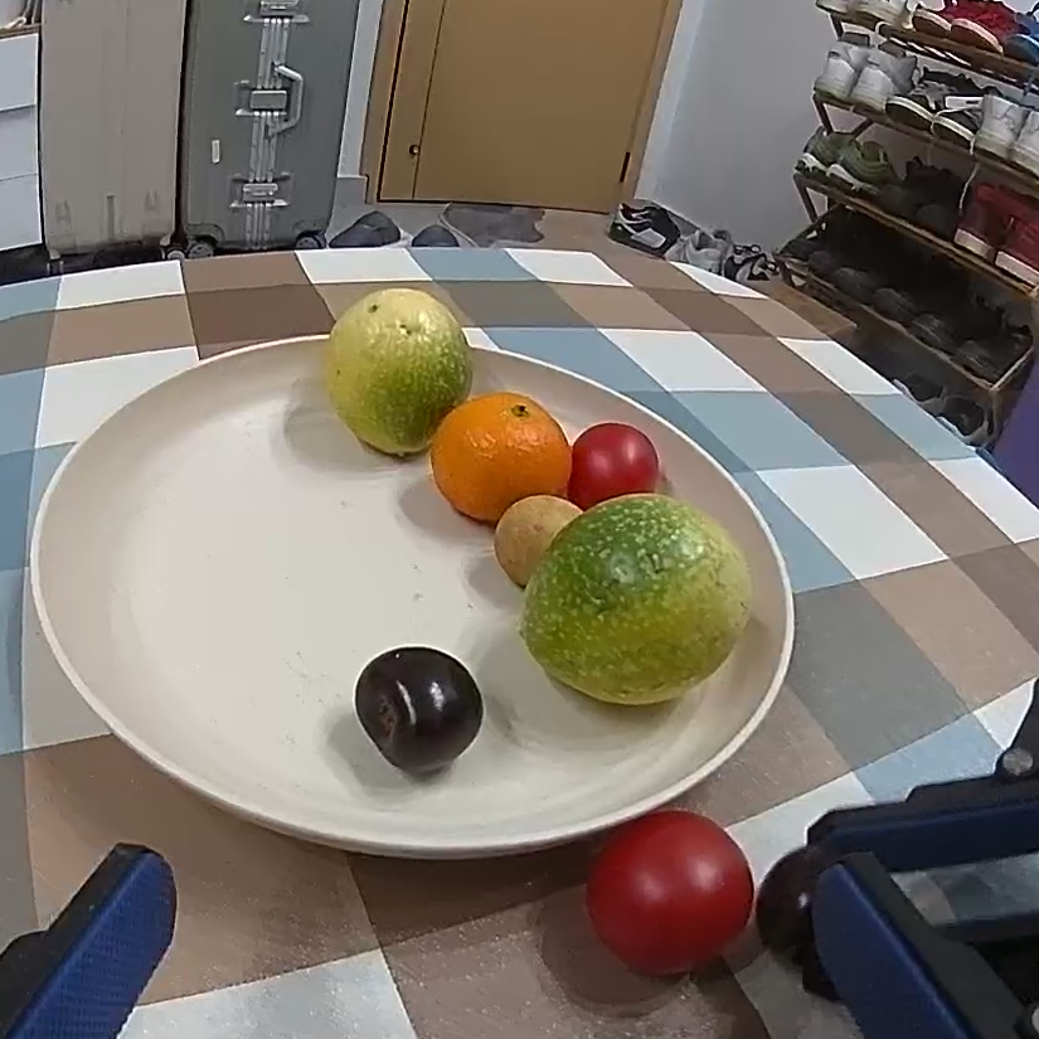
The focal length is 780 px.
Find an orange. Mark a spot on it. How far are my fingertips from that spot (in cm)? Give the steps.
Where the fingertips would meet: at (489, 828), depth ≈ 13.1 cm
Orange: at (501, 451), depth ≈ 20.9 cm
Ahead = object depth - fingertip depth = 20.9 - 13.1 = 7.8 cm
Right of the fingertips ≈ 0.3 cm
Down from the fingertips ≈ -8.3 cm
Straight-line distance = sqrt(ahead^2 + right^2 + down^2) = sqrt(7.8^2 + 0.3^2 + (-8.3)^2) = 11.4 cm
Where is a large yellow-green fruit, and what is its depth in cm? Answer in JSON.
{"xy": [397, 354], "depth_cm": 21.9}
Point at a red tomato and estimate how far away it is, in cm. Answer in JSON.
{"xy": [670, 883], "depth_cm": 13.0}
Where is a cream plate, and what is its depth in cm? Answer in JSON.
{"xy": [229, 553], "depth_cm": 20.4}
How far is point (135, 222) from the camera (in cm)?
135.5
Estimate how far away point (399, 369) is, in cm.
22.0
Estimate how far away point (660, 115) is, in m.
2.097
